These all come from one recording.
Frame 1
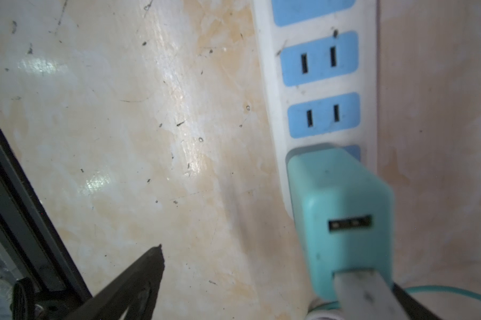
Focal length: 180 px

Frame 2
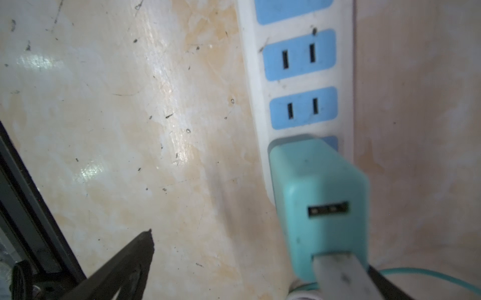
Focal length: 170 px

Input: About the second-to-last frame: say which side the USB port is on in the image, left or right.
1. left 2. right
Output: 2.
